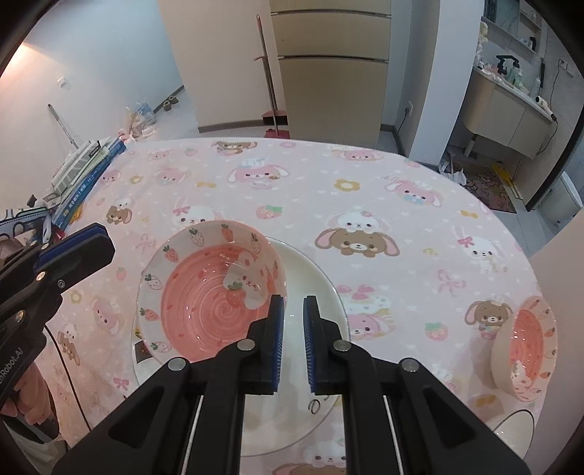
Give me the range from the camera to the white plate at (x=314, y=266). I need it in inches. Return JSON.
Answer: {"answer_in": 7.3}
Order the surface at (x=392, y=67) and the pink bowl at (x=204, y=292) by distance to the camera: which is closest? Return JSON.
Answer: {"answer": "pink bowl at (x=204, y=292)"}
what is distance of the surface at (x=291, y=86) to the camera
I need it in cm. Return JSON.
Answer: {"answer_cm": 91.5}
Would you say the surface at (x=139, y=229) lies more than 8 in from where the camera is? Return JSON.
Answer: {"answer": true}
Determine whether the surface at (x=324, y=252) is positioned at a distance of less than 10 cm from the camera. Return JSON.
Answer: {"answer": false}
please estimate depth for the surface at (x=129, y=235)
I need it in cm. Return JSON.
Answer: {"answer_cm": 29.6}
